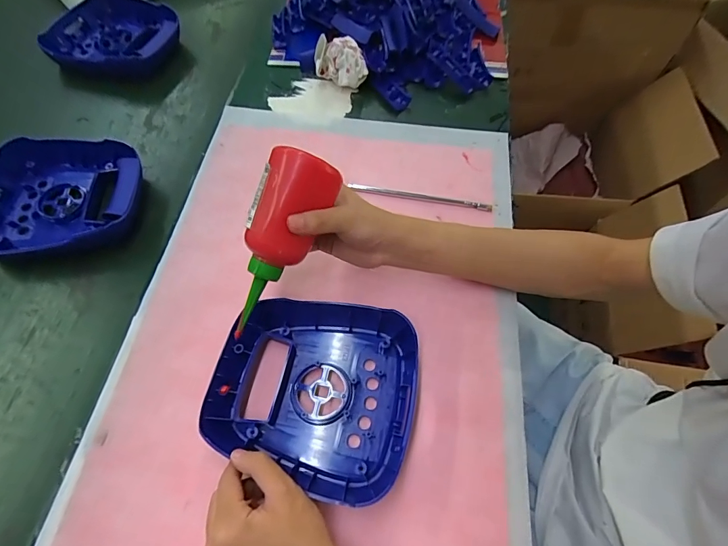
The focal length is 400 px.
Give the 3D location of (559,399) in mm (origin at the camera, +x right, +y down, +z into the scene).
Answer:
(258, 166, 532)

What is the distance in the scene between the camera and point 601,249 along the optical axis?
0.40m

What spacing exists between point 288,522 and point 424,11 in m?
0.70

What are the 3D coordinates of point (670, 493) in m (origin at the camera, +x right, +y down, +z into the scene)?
(0.305, 0.220, 0.402)

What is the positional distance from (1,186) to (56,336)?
22.3 cm

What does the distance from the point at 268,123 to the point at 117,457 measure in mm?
432

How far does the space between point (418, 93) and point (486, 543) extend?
56.3 cm

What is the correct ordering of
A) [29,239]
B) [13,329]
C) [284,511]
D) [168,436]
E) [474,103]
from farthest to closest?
[474,103]
[29,239]
[13,329]
[168,436]
[284,511]

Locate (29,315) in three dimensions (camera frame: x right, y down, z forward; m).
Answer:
(-0.363, 0.046, 0.438)

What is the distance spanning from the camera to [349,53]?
559mm

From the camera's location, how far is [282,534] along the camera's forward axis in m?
0.28

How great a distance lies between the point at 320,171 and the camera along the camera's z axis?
0.34 meters

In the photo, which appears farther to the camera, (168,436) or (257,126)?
(257,126)

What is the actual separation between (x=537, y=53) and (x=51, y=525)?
1.33 m

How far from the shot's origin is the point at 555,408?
1.752 ft

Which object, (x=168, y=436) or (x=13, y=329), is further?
(x=13, y=329)

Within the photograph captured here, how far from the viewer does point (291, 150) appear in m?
0.34

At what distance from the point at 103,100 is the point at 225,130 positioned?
224mm

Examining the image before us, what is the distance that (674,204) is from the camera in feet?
3.01

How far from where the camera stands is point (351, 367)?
39.6cm

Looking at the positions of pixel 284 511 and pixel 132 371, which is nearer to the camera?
pixel 284 511

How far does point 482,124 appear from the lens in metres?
0.57

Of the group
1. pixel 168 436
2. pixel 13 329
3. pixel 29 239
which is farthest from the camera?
pixel 29 239
